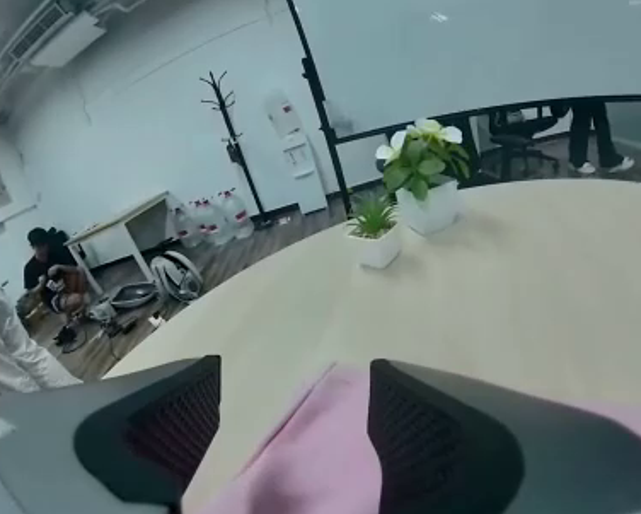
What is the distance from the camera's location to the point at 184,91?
87.88 inches

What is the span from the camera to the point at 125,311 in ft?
6.332

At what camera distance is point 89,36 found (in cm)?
155.1

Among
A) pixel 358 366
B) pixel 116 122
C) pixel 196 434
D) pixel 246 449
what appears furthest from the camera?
pixel 116 122

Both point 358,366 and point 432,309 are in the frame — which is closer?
point 358,366

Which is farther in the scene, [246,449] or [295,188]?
[295,188]

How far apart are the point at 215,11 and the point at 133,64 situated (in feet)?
3.712

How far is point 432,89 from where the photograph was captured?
0.671m

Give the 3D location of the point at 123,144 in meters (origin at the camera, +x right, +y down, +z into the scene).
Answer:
(-2.403, -1.356, 2.464)

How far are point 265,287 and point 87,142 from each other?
12.819 ft

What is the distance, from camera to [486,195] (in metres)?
0.399

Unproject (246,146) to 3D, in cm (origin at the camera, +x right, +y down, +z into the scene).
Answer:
(-77.7, -117.2, 250.5)

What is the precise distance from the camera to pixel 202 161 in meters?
2.575

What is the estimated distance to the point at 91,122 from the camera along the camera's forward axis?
2.298m

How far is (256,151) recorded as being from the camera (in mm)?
2532

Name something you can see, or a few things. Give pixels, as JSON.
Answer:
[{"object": "pink cloth", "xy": [302, 487]}]

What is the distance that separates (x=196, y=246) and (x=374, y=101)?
2.748 meters

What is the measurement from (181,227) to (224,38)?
221.2cm
